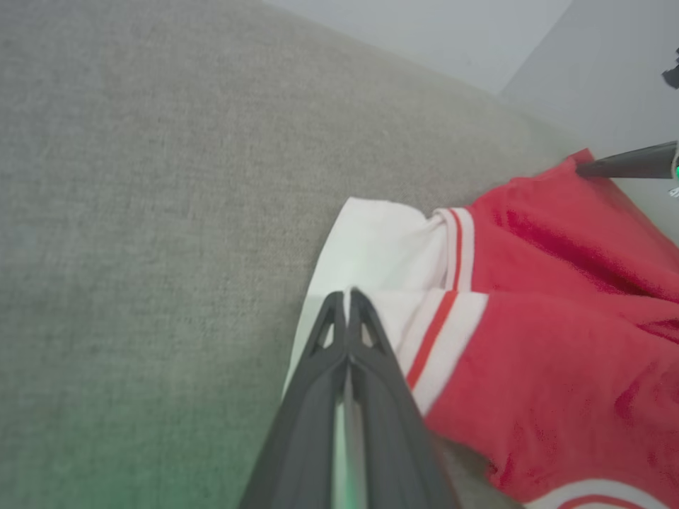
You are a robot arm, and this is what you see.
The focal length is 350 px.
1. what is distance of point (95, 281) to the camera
about 0.107 m
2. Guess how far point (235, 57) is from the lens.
about 0.194 m
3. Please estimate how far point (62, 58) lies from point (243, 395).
about 0.163 m
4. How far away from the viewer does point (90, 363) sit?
about 0.098 m
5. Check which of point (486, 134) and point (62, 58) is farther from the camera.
point (486, 134)
